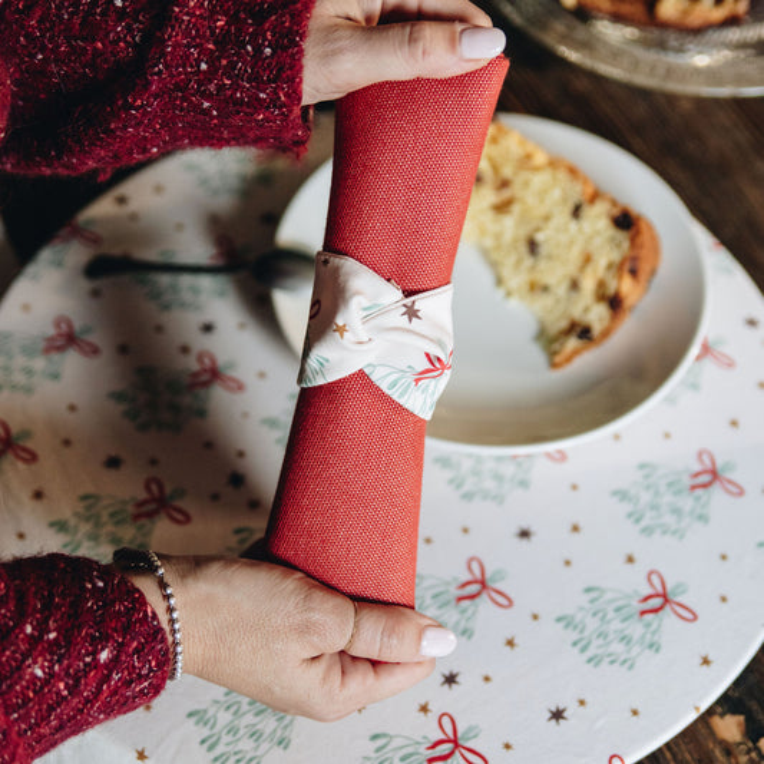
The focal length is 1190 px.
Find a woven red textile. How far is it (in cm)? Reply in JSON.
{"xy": [413, 251], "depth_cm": 50.4}
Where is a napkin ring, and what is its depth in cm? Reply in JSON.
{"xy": [377, 334], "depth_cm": 49.0}
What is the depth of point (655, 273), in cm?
62.4
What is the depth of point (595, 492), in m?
0.567
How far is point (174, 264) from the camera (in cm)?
63.8
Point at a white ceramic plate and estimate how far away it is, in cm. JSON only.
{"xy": [509, 351], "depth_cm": 61.5}
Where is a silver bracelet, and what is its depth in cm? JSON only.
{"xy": [158, 569], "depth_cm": 48.7}
